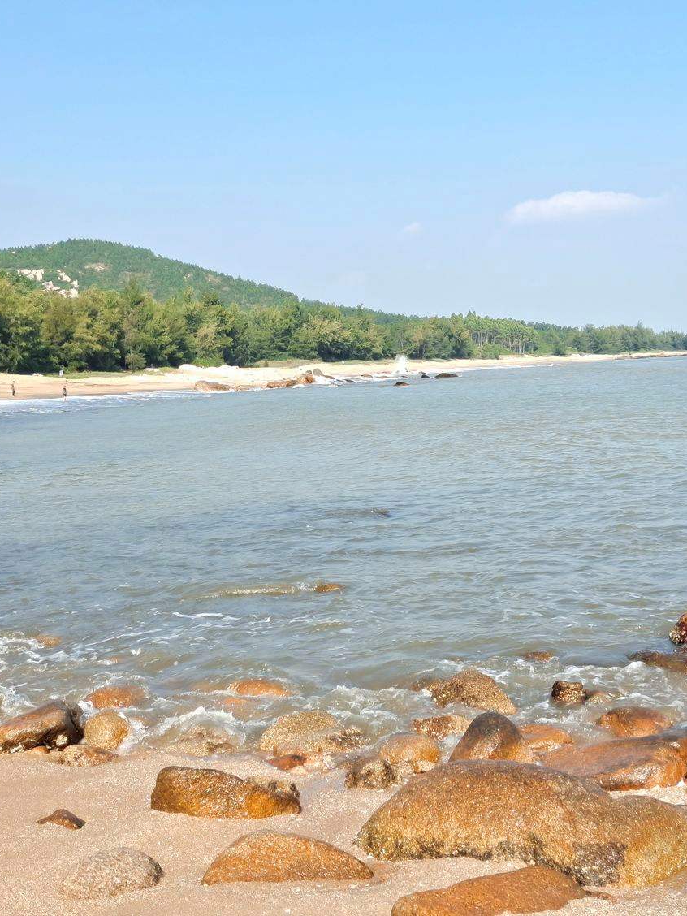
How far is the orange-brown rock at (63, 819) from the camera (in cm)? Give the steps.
Opposite edges: (39, 818), (84, 825)
Physical size ≈ 32.0 cm
Size in pixels = √((84 - 39)² + (825 - 818)²) = 46 px
Focal length ≈ 970 px
Distance from the camera = focal length × physical size / size in pixels = 970 × 32.0 / 46 = 674.8 cm
